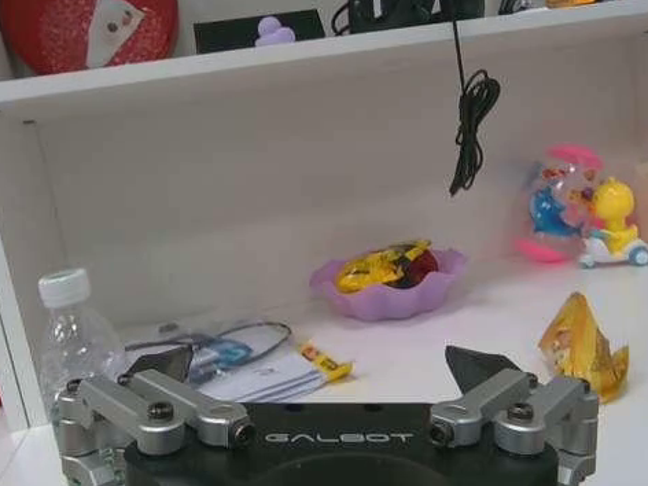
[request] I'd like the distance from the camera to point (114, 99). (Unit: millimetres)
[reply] 600 mm
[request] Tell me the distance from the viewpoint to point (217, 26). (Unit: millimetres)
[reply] 666 mm
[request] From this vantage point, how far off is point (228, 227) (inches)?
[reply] 31.6 in
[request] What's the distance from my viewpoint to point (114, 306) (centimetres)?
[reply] 77.7 cm
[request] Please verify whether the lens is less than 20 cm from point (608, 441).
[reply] no
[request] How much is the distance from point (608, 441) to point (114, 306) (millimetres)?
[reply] 642 mm
